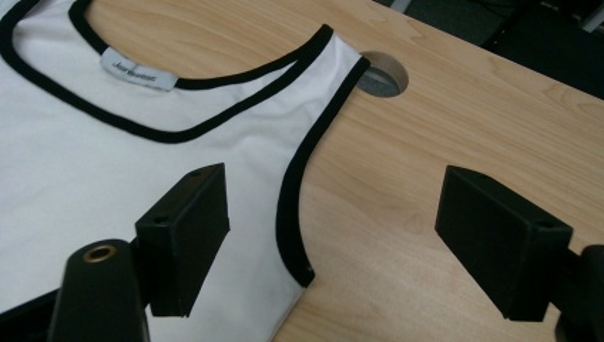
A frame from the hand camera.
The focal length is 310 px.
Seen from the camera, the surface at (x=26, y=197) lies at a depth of 17 centimetres.
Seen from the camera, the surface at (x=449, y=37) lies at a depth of 28 centimetres.
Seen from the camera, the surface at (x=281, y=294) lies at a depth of 16 centimetres.
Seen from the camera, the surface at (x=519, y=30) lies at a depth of 67 centimetres.
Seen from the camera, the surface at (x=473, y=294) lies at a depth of 18 centimetres.
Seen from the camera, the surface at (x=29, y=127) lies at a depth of 19 centimetres.
